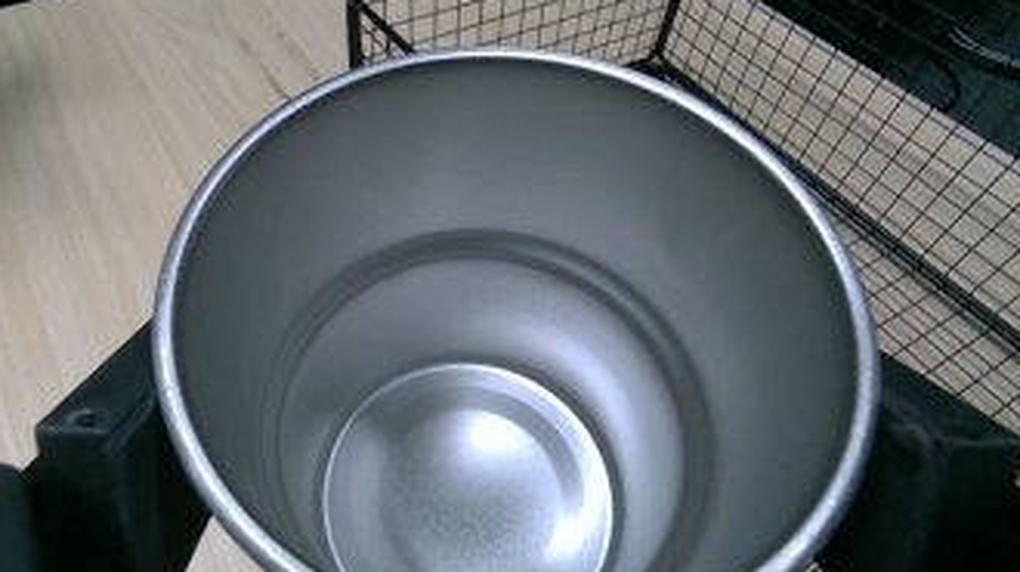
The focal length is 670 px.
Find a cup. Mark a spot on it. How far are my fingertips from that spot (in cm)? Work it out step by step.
Where the fingertips would meet: at (472, 323), depth ≈ 11.2 cm
Cup: at (508, 378), depth ≈ 11.9 cm
Ahead = object depth − fingertip depth = 11.9 − 11.2 = 0.7 cm
Right of the fingertips ≈ 0.7 cm
Down from the fingertips ≈ 1.0 cm
Total distance = √(ahead² + right² + down²) = √(0.7² + 0.7² + 1.0²) = 1.4 cm
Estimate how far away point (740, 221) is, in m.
0.081
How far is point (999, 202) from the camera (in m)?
0.348
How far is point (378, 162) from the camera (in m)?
0.090
